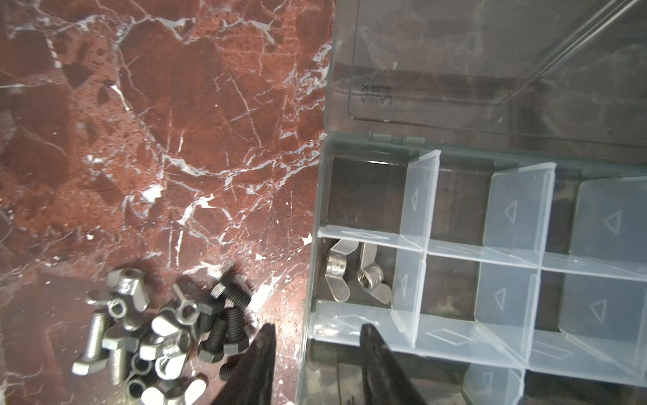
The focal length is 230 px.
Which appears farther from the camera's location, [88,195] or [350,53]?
[88,195]

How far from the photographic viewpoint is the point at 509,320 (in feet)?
0.536

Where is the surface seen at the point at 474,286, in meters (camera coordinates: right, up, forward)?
(0.142, -0.069, 0.203)

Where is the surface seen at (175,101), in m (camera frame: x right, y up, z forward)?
(-0.133, 0.090, 0.216)

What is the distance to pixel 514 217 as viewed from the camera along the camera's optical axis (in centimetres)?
16.9

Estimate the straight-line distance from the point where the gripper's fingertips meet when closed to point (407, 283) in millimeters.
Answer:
103

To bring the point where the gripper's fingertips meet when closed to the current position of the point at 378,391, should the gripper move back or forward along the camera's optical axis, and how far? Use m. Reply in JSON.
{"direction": "back", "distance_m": 0.027}

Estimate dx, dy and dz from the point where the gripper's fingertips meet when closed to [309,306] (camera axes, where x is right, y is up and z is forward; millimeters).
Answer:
(-6, -19, 70)

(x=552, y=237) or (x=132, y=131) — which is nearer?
(x=552, y=237)

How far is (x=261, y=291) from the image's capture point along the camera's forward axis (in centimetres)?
21.9

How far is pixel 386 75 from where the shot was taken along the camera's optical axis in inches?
7.98

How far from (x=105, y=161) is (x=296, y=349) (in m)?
0.253

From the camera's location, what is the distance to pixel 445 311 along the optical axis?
205 millimetres

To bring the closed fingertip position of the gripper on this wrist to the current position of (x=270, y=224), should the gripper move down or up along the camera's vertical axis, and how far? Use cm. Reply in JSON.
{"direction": "up", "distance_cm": 3.2}

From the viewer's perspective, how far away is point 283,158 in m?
0.212

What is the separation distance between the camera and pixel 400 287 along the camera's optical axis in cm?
18.6

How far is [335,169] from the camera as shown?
205 mm

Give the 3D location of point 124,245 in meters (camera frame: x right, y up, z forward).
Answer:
(-0.190, -0.039, 0.225)

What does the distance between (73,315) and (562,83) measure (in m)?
0.504

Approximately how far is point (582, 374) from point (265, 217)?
247 mm

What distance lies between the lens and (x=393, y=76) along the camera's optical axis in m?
0.202

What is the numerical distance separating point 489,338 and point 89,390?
384 millimetres

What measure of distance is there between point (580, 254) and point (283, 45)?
30.9 cm

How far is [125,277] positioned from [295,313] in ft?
0.523

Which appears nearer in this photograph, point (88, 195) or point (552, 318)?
point (552, 318)
